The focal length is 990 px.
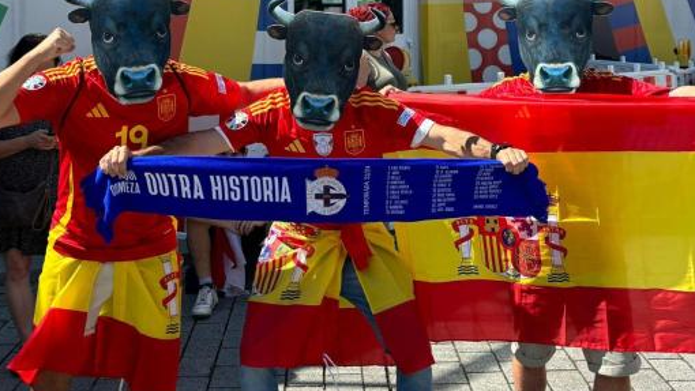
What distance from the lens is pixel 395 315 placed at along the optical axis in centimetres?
343

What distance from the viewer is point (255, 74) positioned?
7.50m

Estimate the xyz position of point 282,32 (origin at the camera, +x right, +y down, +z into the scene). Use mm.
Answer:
(-220, -557, 3385)

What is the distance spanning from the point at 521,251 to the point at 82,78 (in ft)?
5.70

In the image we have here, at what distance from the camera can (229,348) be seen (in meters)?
5.65

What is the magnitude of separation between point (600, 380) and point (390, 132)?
1.27 m

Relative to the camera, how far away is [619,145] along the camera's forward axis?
3.77m

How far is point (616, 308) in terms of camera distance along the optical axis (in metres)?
3.72

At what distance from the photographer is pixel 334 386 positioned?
4953 mm

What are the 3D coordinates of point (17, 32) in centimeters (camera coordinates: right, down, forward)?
(-229, -113, 694)

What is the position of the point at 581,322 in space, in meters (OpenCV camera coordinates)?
(0.88, 0.48, 3.74)

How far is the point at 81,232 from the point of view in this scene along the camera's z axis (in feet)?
11.6

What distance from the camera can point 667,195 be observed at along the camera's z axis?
3.74 metres

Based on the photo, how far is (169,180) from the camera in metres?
3.29

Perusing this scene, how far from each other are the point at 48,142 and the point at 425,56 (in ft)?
13.1

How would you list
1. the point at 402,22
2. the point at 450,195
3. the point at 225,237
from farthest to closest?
1. the point at 402,22
2. the point at 225,237
3. the point at 450,195

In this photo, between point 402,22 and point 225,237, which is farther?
point 402,22

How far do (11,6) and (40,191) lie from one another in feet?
7.40

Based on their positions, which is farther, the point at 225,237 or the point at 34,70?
the point at 225,237

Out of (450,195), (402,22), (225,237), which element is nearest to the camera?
(450,195)

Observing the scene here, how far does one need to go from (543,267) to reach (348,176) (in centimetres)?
95

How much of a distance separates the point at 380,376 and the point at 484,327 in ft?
4.38

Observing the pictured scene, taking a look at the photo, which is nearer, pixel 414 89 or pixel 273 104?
pixel 273 104
